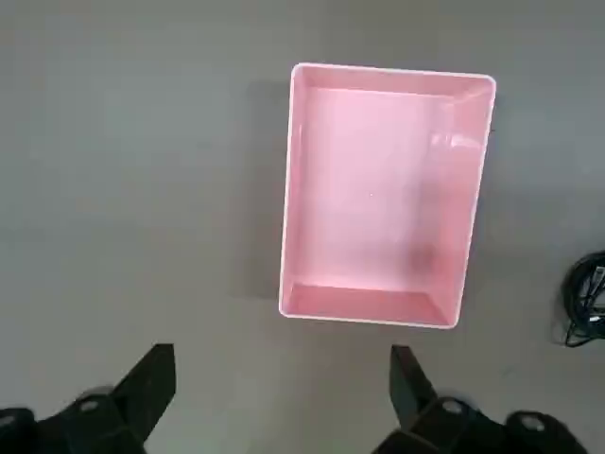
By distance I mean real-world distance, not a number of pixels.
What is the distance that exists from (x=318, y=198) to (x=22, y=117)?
1.517 feet

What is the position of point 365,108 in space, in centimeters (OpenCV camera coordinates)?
(8.9, -17.9, 53.0)

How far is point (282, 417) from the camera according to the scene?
0.648m

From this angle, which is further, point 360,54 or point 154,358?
point 360,54

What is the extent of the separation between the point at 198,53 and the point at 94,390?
59.3 centimetres

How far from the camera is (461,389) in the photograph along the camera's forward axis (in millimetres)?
624

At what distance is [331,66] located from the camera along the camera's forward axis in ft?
1.394

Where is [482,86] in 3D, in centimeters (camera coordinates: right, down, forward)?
(21.8, -17.8, 44.4)

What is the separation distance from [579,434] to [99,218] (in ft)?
2.912

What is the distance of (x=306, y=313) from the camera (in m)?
0.505

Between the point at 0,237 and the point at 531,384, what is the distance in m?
0.916

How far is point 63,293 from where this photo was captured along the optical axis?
60.9 centimetres

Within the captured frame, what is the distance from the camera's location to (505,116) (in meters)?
0.525

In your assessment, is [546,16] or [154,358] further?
[546,16]

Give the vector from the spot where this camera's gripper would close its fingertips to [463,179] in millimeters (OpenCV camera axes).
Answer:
(225, -122, 339)

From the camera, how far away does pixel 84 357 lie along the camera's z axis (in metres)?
0.635

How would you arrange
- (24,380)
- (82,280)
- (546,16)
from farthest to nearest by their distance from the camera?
1. (24,380)
2. (82,280)
3. (546,16)

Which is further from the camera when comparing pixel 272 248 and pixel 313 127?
pixel 272 248

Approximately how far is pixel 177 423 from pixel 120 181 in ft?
1.437

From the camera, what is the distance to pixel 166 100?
536 millimetres

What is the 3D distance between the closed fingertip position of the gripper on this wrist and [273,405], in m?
0.551

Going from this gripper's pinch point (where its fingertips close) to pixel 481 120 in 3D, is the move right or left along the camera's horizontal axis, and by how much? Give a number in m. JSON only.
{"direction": "right", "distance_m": 0.229}

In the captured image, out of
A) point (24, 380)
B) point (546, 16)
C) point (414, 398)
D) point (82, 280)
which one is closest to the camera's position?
point (414, 398)

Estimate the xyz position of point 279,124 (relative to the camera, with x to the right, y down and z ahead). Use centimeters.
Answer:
(-3.6, -15.8, 53.8)

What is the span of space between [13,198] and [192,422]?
1.577 ft

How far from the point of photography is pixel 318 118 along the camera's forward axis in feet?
1.757

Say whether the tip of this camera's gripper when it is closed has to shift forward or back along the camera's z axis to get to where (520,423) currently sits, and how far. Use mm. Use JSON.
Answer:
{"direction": "back", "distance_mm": 67}
